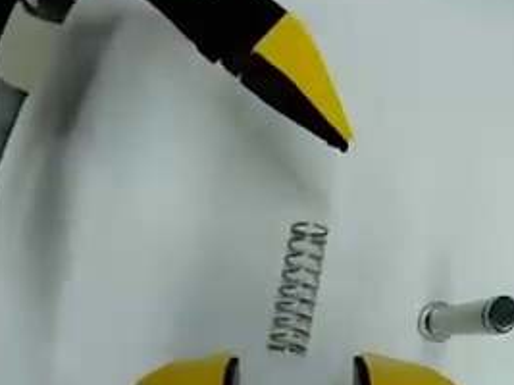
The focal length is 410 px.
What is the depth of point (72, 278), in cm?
16.0
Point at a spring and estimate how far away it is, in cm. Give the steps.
Location: (307, 245)
Edge pixels: (287, 350), (310, 221)
Apparent size = sqrt((310 - 287)^2 + (350 - 221)^2) = 131 px
Physical size ≈ 5.4 cm
Distance = focal length * physical size / apparent size = 410 * 5.4 / 131 = 16.9 cm
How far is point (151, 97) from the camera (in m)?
0.193
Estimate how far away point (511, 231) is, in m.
0.164
